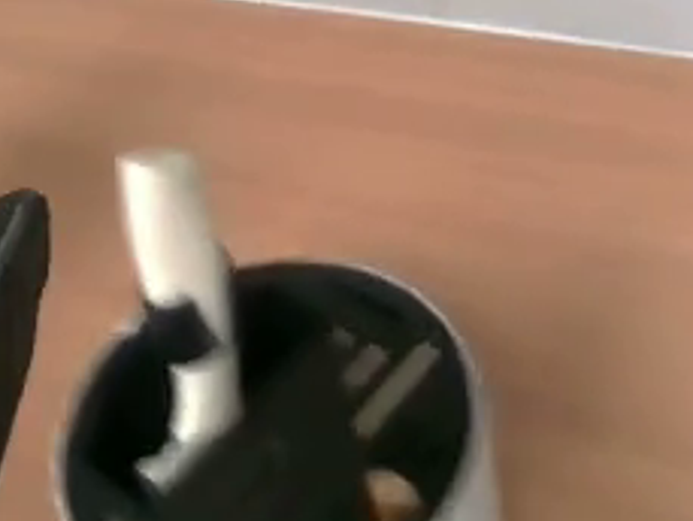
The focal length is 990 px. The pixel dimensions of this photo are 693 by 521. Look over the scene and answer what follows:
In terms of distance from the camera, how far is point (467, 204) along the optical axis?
27.99 inches

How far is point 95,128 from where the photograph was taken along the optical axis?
845 mm

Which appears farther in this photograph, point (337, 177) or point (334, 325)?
point (337, 177)

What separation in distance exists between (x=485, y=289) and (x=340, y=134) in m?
0.203

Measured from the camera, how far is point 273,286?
37.9 centimetres

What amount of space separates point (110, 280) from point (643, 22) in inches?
17.12

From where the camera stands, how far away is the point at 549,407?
22.69 inches

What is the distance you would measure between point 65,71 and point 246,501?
663 millimetres

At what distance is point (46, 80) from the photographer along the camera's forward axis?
0.893 metres

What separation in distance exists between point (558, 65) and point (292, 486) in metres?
0.531

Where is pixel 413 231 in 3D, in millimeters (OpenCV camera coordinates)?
(47, -21, 703)

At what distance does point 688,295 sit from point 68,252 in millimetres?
425

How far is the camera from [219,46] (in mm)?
871

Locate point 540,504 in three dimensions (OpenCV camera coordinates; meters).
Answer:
(0.105, 0.132, 0.532)

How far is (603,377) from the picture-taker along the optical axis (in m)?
0.586

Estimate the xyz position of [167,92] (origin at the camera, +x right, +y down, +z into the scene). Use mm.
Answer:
(-155, -146, 853)

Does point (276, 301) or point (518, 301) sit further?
point (518, 301)

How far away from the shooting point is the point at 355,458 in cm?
33.3

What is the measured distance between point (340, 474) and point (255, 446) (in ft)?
0.104

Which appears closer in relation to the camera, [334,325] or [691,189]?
[334,325]

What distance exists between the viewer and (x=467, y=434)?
0.335 meters
